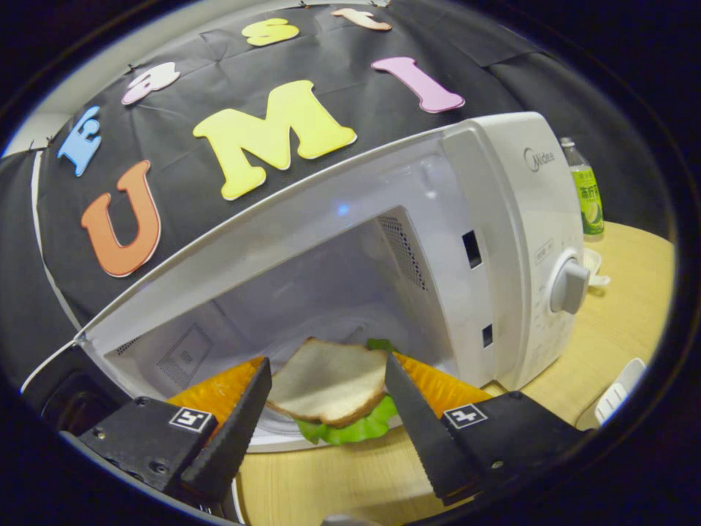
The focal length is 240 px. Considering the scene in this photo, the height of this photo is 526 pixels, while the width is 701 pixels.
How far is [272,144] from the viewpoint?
0.449 m

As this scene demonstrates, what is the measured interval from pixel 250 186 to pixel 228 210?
7.6 cm

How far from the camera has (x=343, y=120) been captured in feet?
1.530

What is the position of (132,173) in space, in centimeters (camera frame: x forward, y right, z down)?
(36.4, -55.1, -27.8)

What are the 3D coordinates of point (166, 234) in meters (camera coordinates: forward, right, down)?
(0.414, -0.420, -0.079)

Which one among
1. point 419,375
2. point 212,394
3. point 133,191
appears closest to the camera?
point 212,394

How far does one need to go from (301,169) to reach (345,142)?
0.424 ft

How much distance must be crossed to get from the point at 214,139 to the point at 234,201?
0.204 metres

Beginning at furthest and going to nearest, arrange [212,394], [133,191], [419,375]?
[133,191]
[419,375]
[212,394]

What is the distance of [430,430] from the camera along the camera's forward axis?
0.069 meters

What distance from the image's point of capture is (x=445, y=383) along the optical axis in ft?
0.339

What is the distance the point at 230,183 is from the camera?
43.9 cm

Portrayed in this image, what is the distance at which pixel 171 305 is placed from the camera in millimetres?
99

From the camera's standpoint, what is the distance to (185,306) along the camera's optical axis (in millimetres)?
101

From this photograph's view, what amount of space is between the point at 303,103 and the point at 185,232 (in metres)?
0.459

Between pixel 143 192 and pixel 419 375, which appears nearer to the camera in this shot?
pixel 419 375

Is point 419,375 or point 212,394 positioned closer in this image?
point 212,394

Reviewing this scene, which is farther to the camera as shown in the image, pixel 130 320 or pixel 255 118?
pixel 255 118

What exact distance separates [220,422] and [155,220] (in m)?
0.560

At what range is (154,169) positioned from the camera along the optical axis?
0.379 metres

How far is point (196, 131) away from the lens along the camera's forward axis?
0.404 meters

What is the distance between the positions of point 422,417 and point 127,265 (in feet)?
2.227

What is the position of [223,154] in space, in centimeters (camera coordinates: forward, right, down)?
(42.9, -28.2, -29.0)
